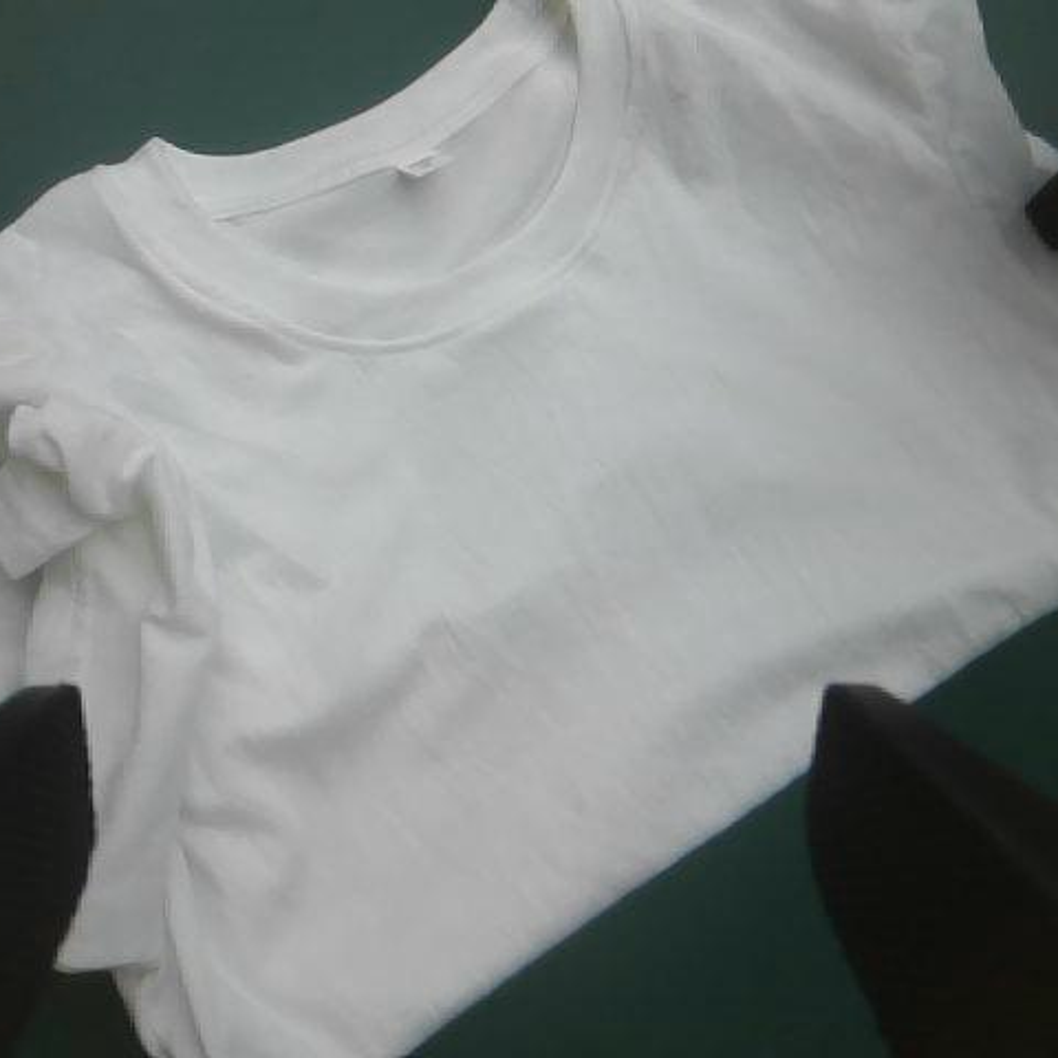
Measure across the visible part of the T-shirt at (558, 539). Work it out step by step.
True size ≈ 26.8 cm
Edges: (295, 141), (740, 814)
Size in pixels = sqrt((740 - 295)^2 + (814 - 141)^2) = 807 px
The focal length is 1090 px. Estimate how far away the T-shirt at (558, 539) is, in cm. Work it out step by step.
Depth = focal length * true size / size in pixels = 1090 * 26.8 / 807 = 36.2 cm
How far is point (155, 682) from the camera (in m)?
0.30
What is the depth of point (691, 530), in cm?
37.1
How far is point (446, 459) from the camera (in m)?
0.36
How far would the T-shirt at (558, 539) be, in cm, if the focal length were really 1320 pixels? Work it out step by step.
Depth = focal length * true size / size in pixels = 1320 * 26.8 / 807 = 43.8 cm
